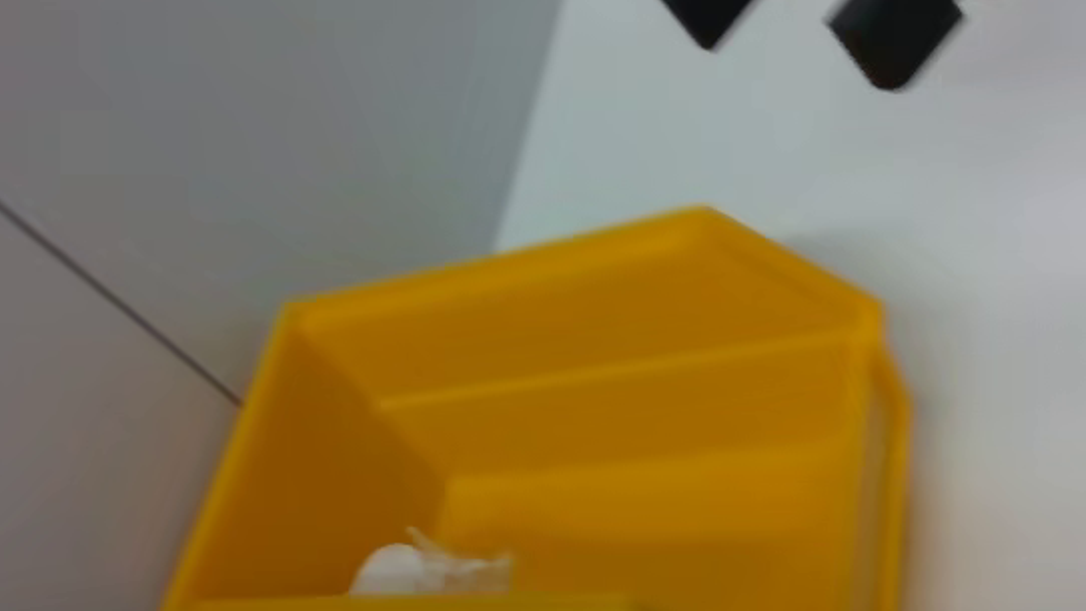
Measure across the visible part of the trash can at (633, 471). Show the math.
Actual size ≈ 23.1 cm
Opposite edges: (236, 433), (902, 498)
Apparent size = sqrt((902 - 236)^2 + (498 - 433)^2) = 669 px
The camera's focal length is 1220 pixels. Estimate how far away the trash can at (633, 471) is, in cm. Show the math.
Distance from the camera = focal length * actual size / apparent size = 1220 * 23.1 / 669 = 42.1 cm
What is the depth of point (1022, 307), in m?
0.436
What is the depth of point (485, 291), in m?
0.431
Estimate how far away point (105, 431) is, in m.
0.422
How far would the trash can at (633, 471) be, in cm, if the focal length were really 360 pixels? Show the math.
Distance from the camera = focal length * actual size / apparent size = 360 * 23.1 / 669 = 12.4 cm
